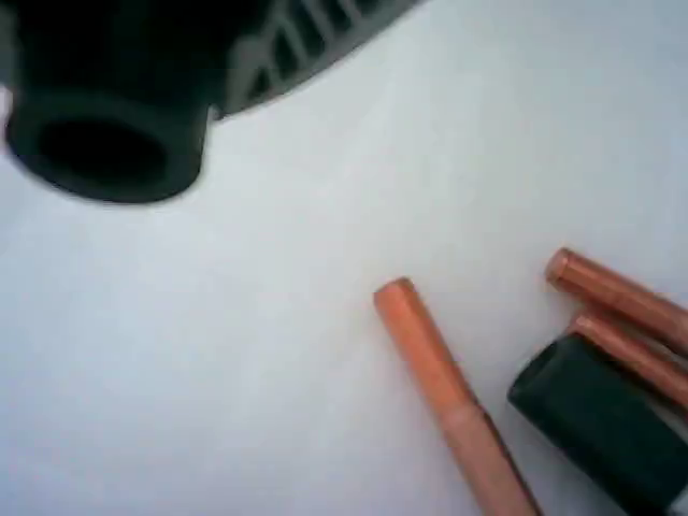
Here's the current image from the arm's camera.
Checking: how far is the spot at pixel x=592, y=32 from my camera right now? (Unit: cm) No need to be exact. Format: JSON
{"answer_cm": 21}
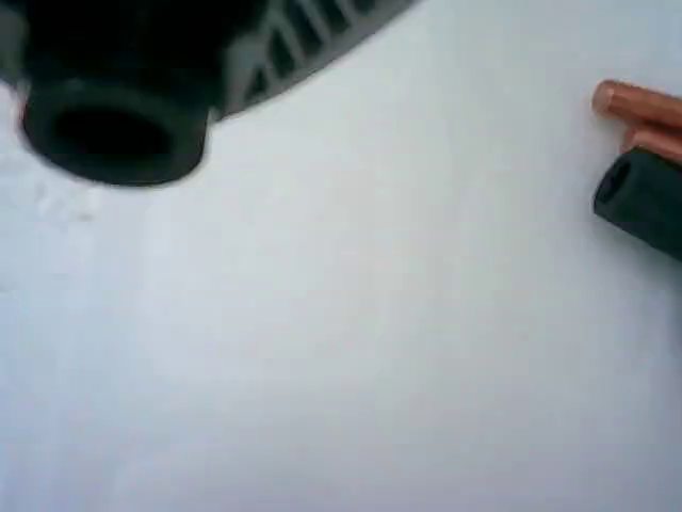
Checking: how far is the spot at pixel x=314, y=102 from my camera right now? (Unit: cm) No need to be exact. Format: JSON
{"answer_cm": 24}
